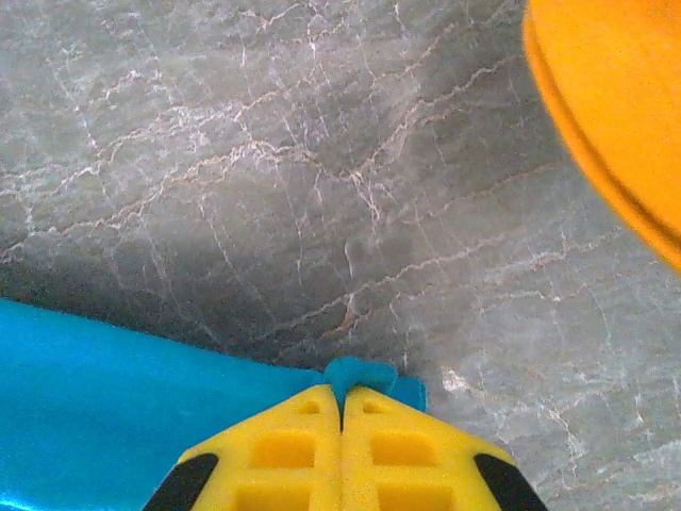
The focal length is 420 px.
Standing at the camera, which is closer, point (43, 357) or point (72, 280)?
point (43, 357)

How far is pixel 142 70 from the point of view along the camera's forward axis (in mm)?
129

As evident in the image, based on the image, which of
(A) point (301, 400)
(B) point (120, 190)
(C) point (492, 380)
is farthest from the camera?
(C) point (492, 380)

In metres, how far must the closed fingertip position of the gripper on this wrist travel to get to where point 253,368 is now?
0.05

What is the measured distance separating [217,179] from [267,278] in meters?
0.04

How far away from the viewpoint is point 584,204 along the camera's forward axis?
0.14 metres

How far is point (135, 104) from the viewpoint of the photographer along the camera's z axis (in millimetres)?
132

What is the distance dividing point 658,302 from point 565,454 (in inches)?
2.85

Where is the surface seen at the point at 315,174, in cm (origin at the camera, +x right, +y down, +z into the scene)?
(-1.0, -2.6, 13.9)

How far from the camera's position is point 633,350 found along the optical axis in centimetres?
15.8

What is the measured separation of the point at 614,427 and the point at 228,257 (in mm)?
168

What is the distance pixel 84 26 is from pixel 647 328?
0.22 meters

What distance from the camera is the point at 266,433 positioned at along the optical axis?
0.07 metres

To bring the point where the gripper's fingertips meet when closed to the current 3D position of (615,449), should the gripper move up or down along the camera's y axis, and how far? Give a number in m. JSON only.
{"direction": "down", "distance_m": 0.047}

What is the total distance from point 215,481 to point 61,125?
13.0cm

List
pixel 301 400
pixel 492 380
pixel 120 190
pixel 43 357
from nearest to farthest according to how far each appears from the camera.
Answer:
pixel 301 400 → pixel 43 357 → pixel 120 190 → pixel 492 380

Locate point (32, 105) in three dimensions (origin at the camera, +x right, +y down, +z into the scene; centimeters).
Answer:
(-10.0, -4.7, 13.2)

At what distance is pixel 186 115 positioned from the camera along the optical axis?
0.437ft

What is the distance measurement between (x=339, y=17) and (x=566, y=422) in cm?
17.3

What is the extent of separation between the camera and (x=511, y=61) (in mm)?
129

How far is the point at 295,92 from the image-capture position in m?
0.13

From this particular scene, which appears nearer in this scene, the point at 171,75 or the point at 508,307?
the point at 171,75

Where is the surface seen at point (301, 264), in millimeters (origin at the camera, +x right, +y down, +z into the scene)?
(-15, 4, 148)

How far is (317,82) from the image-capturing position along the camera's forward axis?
0.429ft

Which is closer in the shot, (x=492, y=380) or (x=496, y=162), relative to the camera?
(x=496, y=162)

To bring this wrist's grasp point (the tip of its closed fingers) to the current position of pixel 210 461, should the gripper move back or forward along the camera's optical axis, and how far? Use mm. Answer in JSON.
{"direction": "back", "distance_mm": 32}

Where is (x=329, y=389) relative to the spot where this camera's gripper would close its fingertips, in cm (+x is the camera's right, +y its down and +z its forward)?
(-0.4, -0.6, -0.5)
